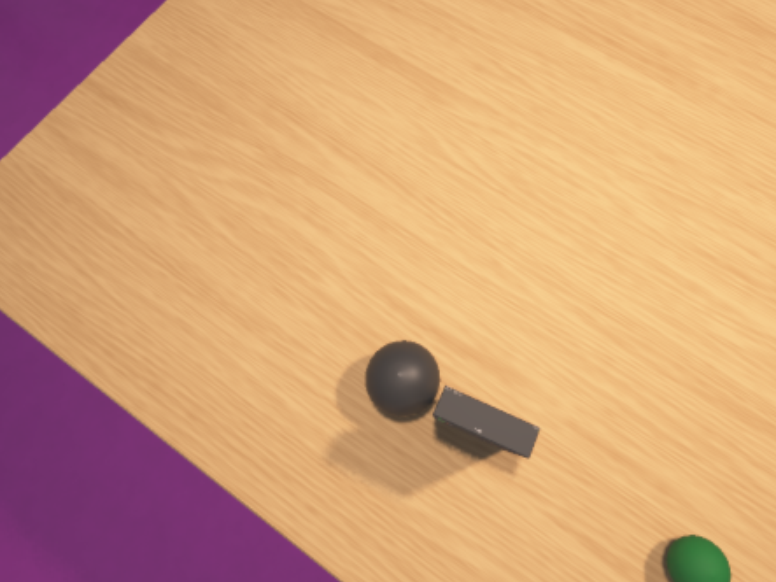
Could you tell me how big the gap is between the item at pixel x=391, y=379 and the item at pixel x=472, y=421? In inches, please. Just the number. 0.2
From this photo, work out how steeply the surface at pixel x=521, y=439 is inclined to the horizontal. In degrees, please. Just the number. 0
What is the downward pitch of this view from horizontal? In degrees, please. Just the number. 74
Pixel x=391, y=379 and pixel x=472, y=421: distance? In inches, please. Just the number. 3.4
